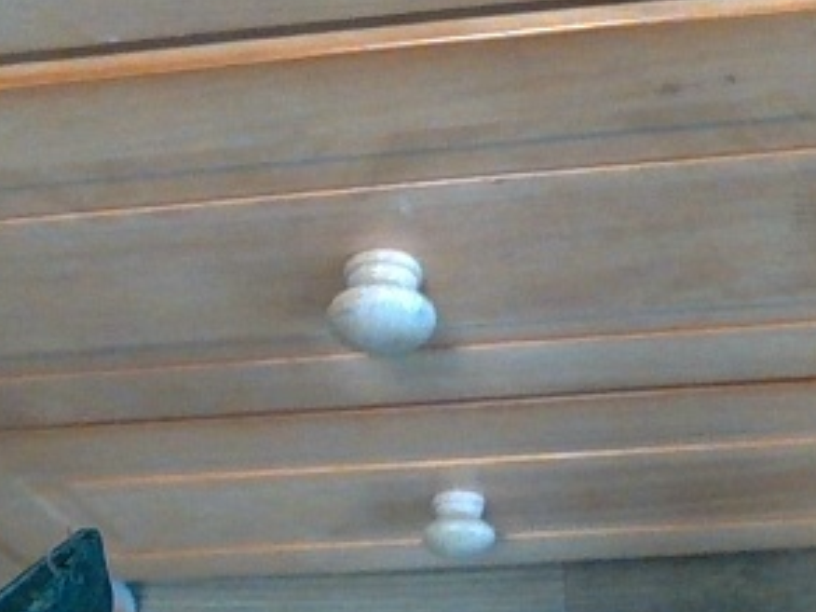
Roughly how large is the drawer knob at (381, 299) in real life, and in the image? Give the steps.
Real size ≈ 2.4 cm
Edges: (381, 250), (381, 353)
Apparent size = 353 − 250 = 103 px
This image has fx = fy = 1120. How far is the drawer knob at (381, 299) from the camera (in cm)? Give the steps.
Distance = focal length × real size / apparent size = 1120 × 2.4 / 103 = 26.1 cm
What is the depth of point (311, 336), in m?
0.295
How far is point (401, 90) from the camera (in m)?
0.217
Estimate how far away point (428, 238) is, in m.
0.258
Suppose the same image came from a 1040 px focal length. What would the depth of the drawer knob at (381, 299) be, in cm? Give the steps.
Distance = focal length × real size / apparent size = 1040 × 2.4 / 103 = 24.2 cm
